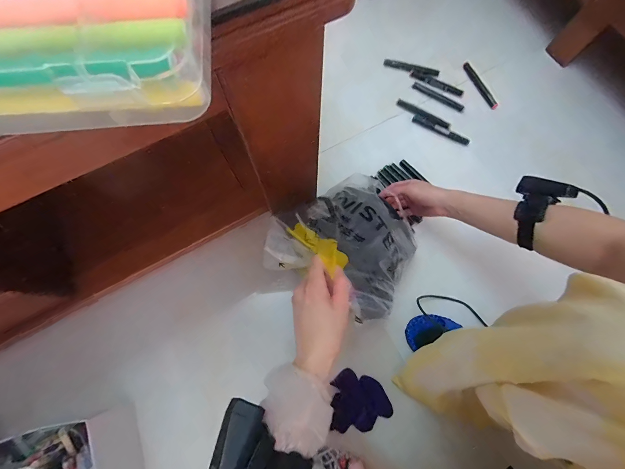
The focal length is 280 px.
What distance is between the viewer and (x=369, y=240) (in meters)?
0.437

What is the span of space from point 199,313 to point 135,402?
198 millimetres

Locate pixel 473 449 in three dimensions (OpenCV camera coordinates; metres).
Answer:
(0.281, 0.374, 0.485)

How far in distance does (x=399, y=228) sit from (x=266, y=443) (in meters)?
0.391

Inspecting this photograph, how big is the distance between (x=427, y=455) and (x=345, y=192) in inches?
19.31

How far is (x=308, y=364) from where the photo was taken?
302 millimetres

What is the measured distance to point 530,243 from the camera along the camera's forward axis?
0.425 m

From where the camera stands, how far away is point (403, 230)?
530 millimetres

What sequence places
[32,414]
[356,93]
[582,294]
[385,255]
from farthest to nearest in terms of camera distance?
[356,93] > [32,414] > [385,255] > [582,294]

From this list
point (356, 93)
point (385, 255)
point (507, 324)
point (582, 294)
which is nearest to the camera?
point (582, 294)

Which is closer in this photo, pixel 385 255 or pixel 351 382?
pixel 385 255

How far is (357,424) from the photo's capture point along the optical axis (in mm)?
519

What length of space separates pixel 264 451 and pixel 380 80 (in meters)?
0.799

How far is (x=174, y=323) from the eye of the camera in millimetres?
636

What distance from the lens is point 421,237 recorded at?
638mm

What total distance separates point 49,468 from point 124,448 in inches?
4.66

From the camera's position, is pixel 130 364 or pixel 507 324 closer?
pixel 507 324

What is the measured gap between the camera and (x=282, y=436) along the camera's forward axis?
0.262 meters

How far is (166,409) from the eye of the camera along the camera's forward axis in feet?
1.814

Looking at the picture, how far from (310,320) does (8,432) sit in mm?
592

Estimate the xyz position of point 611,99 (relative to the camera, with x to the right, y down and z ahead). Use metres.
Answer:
(0.806, -0.363, 0.750)

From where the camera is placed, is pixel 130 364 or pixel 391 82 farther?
pixel 391 82

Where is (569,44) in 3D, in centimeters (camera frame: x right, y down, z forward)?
(69.0, -50.9, 74.5)
